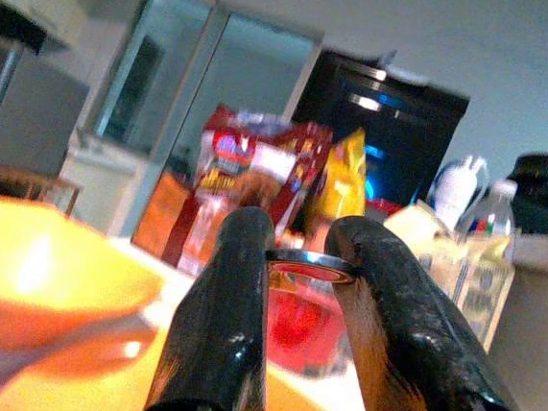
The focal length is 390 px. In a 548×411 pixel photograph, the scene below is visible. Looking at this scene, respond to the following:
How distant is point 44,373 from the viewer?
217mm

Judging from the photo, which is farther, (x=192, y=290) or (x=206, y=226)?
(x=206, y=226)

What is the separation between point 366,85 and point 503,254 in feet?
1.377

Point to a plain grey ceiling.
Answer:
(463, 19)

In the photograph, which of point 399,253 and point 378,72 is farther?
point 378,72

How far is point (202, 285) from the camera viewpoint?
6.9 centimetres

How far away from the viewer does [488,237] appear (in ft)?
1.446

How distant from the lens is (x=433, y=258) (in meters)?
0.437

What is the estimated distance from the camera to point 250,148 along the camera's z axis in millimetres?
574

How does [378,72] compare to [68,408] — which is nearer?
[68,408]

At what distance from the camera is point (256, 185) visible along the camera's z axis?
0.564 meters

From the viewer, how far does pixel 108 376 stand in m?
0.249

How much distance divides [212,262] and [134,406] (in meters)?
0.209

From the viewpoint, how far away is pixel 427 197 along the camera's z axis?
0.702m

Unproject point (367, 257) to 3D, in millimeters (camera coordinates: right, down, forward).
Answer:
(18, 10, 77)

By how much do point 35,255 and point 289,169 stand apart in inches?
12.96

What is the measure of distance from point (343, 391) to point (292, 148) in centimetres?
32.3

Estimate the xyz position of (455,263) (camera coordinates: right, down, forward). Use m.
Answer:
(0.191, 0.061, 0.414)
